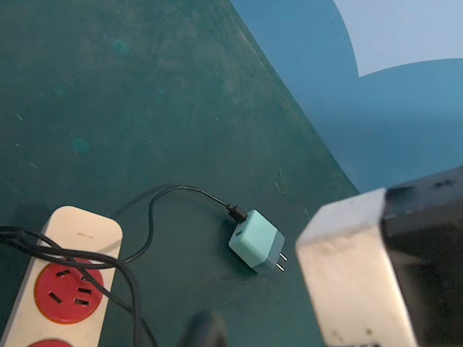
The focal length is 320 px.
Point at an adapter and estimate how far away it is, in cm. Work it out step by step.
Location: (257, 242)
Edges: (244, 261), (277, 229)
Apparent size = sqrt((277 - 244)^2 + (261 - 229)^2) = 46 px
Actual size: about 4.2 cm
Depth = focal length * actual size / apparent size = 320 * 4.2 / 46 = 29.2 cm
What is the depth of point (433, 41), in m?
0.397
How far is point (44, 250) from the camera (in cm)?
18.8
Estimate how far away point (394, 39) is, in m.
0.417
